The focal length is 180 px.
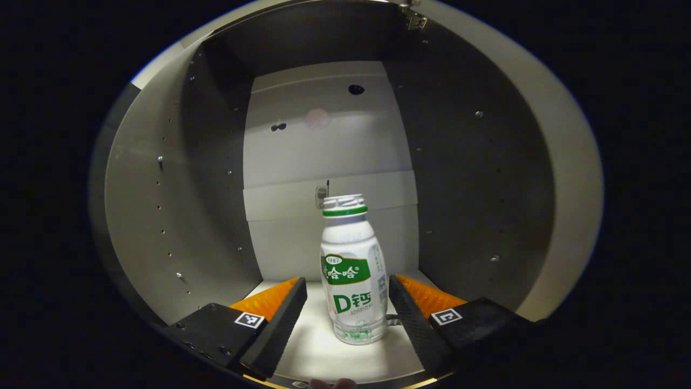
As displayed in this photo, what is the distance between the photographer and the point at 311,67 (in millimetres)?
335

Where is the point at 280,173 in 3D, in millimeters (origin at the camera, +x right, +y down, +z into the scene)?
(-128, -52, 326)

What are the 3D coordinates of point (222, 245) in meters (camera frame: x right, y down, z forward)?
(-0.210, 0.096, 0.231)

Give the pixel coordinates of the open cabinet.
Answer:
(162,216)

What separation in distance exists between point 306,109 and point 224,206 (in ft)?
0.93

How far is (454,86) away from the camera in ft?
0.42

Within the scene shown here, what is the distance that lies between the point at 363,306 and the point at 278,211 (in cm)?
26.0

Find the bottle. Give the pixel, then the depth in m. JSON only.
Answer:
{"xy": [353, 270], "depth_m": 0.117}

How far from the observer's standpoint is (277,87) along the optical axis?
0.33 metres

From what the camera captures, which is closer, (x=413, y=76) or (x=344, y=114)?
(x=413, y=76)

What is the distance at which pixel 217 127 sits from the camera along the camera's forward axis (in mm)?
234

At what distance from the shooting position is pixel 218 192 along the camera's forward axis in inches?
9.69

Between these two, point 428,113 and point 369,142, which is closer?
point 428,113

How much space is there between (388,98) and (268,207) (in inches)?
15.06

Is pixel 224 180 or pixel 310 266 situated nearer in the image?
pixel 224 180

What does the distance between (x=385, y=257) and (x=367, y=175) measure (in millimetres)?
190

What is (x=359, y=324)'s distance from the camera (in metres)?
0.11

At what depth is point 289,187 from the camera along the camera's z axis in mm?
322

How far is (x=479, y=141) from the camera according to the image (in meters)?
0.13
